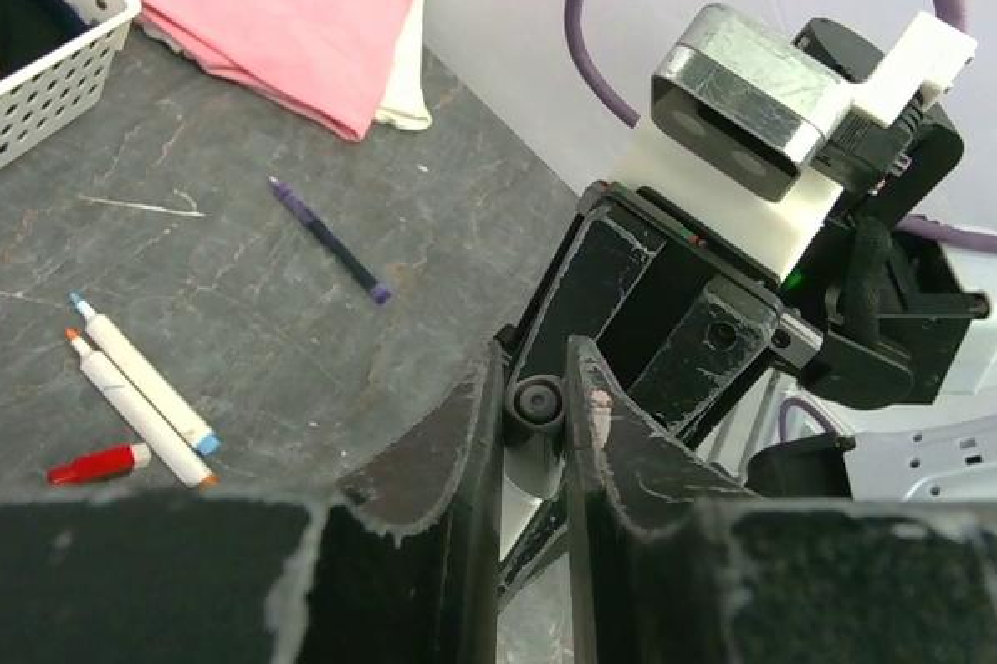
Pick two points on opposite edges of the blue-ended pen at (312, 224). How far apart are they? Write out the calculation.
Physical size ≈ 12.0 cm
Opposite edges: (269, 179), (386, 300)
Size in the image = √((386 - 269)² + (300 - 179)²) = 168 px
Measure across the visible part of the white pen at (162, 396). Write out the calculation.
Physical size ≈ 11.2 cm
Opposite edges: (70, 298), (213, 450)
Size in the image = √((213 - 70)² + (450 - 298)²) = 209 px
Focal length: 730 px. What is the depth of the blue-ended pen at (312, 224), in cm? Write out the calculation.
Depth = focal length × physical size / size in the image = 730 × 12.0 / 168 = 52.1 cm
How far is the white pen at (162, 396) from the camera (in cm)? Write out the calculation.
Depth = focal length × physical size / size in the image = 730 × 11.2 / 209 = 39.1 cm
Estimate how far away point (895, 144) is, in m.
0.170
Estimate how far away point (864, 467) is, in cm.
41.9
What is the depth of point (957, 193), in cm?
61.4
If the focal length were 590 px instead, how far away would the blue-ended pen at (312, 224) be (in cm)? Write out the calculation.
Depth = focal length × physical size / size in the image = 590 × 12.0 / 168 = 42.1 cm
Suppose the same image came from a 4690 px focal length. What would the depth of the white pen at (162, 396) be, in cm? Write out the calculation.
Depth = focal length × physical size / size in the image = 4690 × 11.2 / 209 = 251.3 cm
